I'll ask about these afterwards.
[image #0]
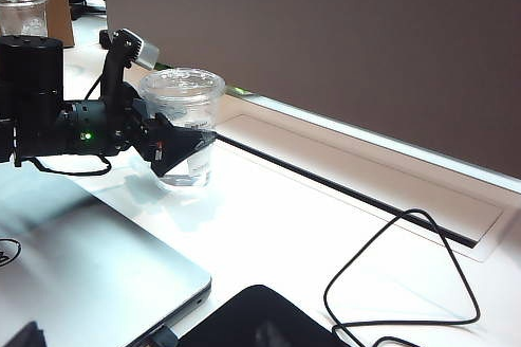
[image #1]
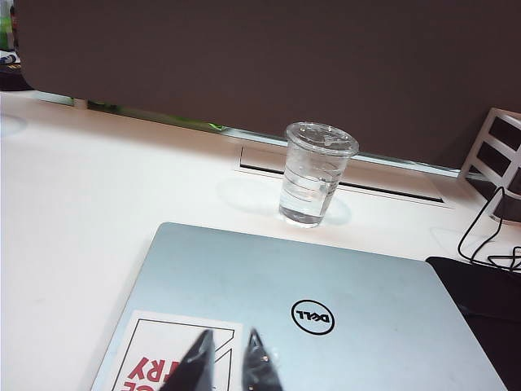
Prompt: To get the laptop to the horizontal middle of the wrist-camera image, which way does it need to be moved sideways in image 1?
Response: Left.

